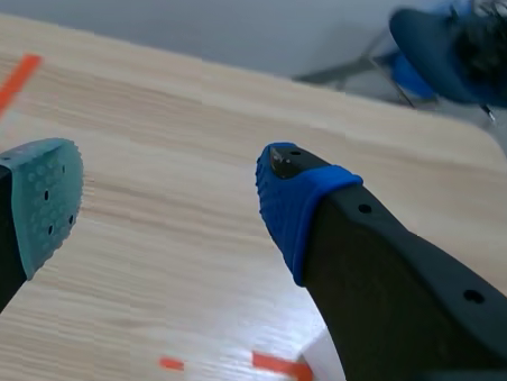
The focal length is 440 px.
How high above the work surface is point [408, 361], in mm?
245 millimetres.
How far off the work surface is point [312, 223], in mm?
230 millimetres.
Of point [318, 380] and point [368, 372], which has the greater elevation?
Point [368, 372].
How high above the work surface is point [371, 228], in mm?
250 millimetres.
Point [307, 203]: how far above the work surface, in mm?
234 millimetres.
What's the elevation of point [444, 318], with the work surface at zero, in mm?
259 millimetres.
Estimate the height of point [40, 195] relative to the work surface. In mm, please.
214 millimetres.
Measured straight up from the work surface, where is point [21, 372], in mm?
0 millimetres.
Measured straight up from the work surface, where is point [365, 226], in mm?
249 millimetres.
